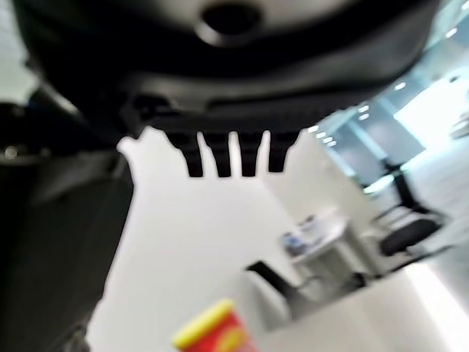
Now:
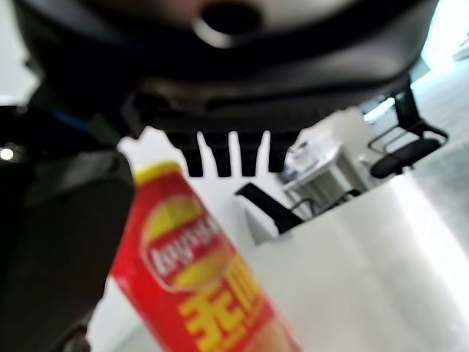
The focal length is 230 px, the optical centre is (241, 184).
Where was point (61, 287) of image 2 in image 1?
on the gripper
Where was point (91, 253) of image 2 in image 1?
on the gripper
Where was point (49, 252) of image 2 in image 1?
on the gripper
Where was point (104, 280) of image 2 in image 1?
on the gripper
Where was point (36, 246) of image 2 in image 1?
on the gripper
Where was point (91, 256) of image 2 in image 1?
on the gripper
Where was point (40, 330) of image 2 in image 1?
on the gripper
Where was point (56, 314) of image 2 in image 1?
on the gripper
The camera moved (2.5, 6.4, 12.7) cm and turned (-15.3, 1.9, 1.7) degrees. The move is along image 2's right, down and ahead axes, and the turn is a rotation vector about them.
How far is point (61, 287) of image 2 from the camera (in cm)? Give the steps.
Match in image 1: it moves with the camera, so can't triangulate
Depth ≈ 6.0 cm
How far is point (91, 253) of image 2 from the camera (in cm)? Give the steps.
Match in image 1: it moves with the camera, so can't triangulate
Depth ≈ 6.4 cm
